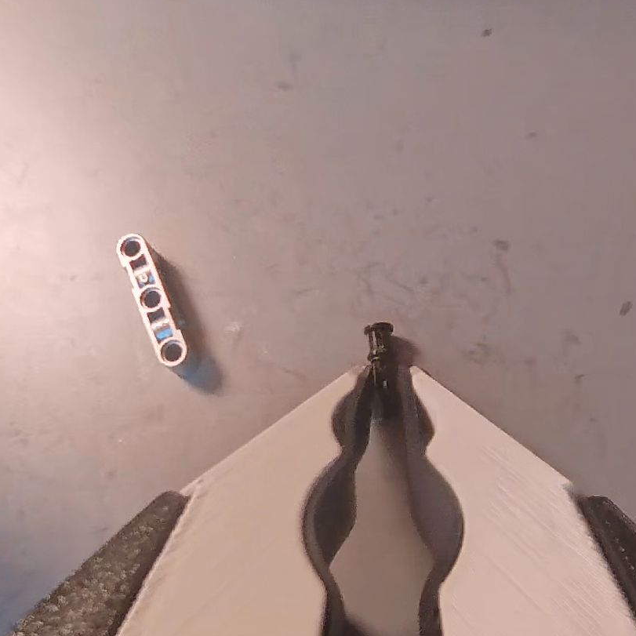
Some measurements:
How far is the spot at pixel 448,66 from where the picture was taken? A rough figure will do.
Its depth is about 19 centimetres.

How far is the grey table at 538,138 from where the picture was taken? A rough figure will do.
Its depth is about 17 centimetres.

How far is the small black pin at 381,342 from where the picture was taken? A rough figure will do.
Its depth is about 15 centimetres.

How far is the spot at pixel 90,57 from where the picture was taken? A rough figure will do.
Its depth is about 22 centimetres.

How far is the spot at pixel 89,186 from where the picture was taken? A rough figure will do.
Its depth is about 20 centimetres.

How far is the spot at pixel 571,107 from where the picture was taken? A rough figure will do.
Its depth is about 18 centimetres.

